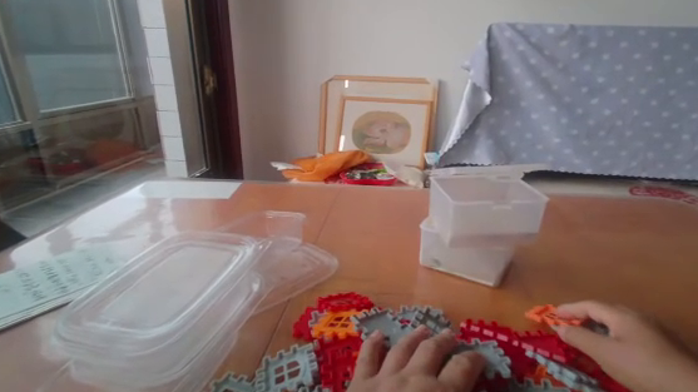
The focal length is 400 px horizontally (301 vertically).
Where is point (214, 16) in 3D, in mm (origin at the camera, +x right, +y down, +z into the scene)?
(-475, -834, 1311)

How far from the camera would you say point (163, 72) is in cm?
149.1

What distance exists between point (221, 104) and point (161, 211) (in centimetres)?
85.7

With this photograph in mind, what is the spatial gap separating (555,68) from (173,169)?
1.596 metres

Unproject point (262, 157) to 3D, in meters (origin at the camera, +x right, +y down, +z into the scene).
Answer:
(-0.406, -0.249, 1.931)

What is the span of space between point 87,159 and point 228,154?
60.8 centimetres

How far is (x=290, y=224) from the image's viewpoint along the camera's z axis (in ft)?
2.179

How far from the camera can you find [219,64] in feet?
4.663

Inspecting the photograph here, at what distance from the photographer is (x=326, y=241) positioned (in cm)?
67.1

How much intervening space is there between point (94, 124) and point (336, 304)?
6.346 feet

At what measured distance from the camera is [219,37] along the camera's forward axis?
1372 mm

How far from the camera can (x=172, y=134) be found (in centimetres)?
166.4

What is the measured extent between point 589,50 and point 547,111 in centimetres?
30.0

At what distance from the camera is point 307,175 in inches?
61.75

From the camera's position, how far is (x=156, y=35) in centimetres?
140.3

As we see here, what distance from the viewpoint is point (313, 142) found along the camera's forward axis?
206.8 centimetres

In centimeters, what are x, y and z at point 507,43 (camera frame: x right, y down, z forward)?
(52.9, -67.1, 119.5)
